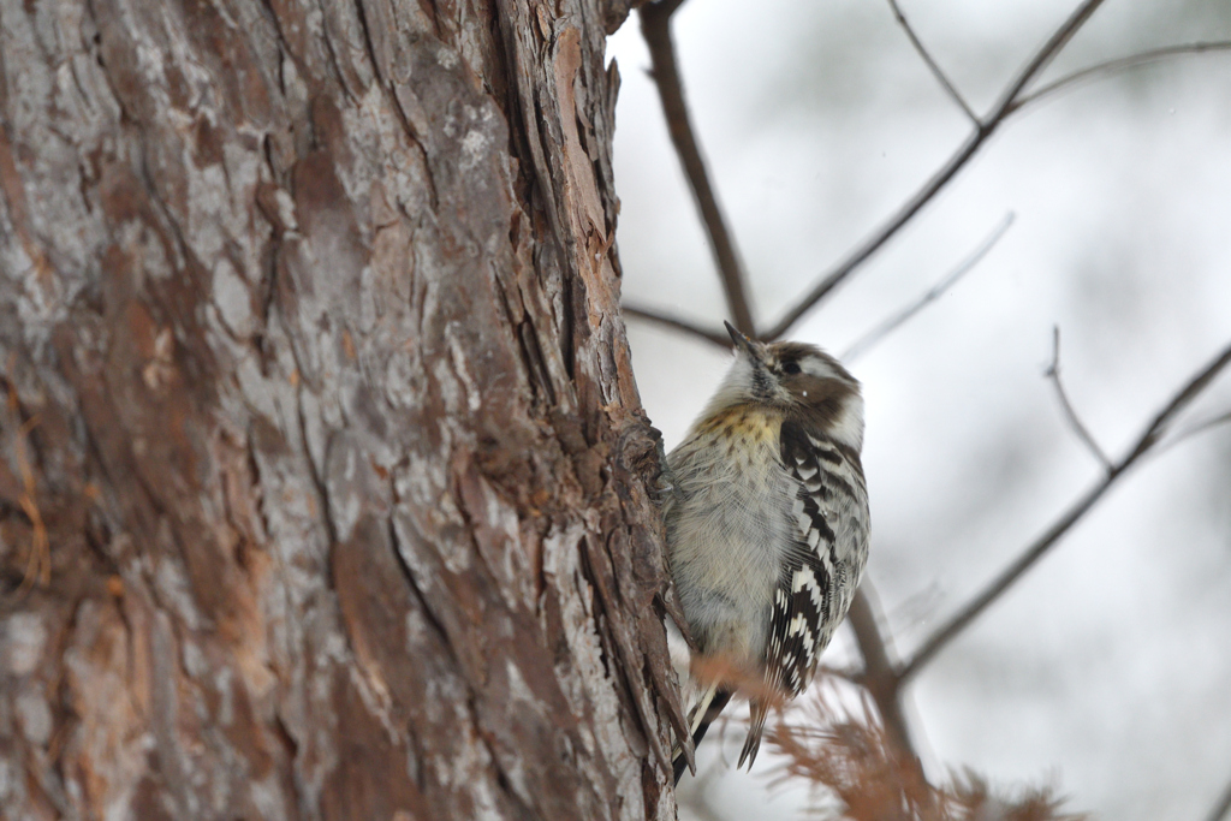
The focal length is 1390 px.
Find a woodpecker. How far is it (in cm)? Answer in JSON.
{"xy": [767, 522], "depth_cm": 38.6}
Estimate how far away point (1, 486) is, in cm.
23.0
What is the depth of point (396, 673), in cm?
23.9
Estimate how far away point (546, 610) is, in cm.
25.7
